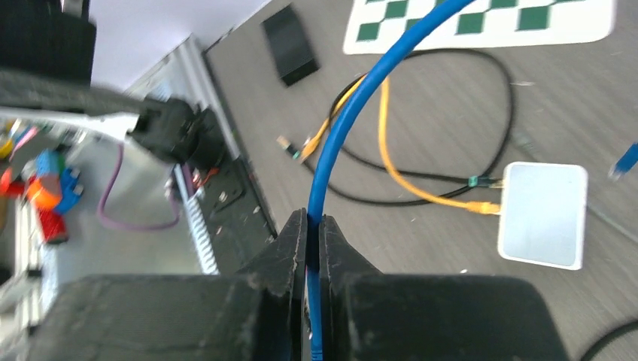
How much extra depth does pixel (x=25, y=193) have over pixel (x=25, y=19)? [centimetres]
59 cm

Tell me whether pixel (x=186, y=181) is closer to the camera than pixel (x=394, y=107).
no

Which one's further back, pixel (x=499, y=212) or pixel (x=152, y=231)?
pixel (x=152, y=231)

Range to pixel (x=253, y=112)? [centimetres]
56 cm

how far is pixel (x=253, y=112) from pixel (x=25, y=193) in real life
[centimetres]
64 cm

